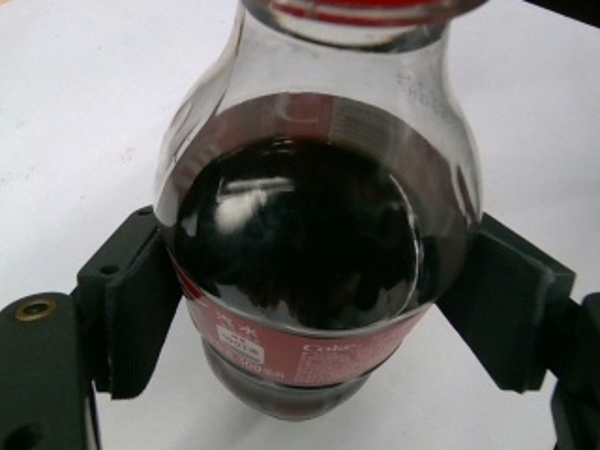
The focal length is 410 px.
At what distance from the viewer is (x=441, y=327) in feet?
0.701

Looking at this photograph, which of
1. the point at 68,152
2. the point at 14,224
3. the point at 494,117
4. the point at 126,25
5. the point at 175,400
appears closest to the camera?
the point at 175,400

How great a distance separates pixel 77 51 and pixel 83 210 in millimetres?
156

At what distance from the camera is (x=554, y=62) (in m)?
0.353

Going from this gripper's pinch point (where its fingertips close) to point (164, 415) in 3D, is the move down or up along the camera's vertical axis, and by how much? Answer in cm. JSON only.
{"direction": "down", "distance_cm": 7.8}

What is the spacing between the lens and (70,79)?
0.289 meters

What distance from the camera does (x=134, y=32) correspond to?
0.325m

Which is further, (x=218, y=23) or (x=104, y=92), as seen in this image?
(x=218, y=23)

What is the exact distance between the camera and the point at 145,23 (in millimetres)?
334

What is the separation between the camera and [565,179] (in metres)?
0.279

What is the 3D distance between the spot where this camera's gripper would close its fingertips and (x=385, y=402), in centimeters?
11.4

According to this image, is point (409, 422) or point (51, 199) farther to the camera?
point (51, 199)

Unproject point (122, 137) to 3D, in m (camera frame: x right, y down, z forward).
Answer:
(-0.118, -0.058, 0.264)

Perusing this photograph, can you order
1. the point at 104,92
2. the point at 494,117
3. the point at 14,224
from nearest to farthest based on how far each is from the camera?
the point at 14,224 < the point at 104,92 < the point at 494,117

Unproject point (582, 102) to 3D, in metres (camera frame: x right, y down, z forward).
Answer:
(0.218, -0.095, 0.326)

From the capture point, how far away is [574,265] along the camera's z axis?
0.242m

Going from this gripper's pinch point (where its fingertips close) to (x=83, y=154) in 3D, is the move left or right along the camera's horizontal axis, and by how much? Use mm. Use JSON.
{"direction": "left", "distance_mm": 142}

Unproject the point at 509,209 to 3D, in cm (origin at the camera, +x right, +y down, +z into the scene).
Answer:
(13.0, -1.0, 26.1)

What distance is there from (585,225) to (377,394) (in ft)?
0.568

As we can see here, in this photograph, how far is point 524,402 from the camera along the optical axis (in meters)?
0.197

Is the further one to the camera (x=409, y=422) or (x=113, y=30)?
(x=113, y=30)

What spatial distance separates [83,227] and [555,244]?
0.907 ft

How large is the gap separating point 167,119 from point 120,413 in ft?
0.615

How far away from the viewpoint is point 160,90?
29.1 cm

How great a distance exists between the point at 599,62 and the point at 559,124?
101mm

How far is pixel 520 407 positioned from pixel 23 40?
0.413 metres

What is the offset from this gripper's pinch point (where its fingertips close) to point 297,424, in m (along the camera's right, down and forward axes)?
(-0.004, 0.082, 0.067)
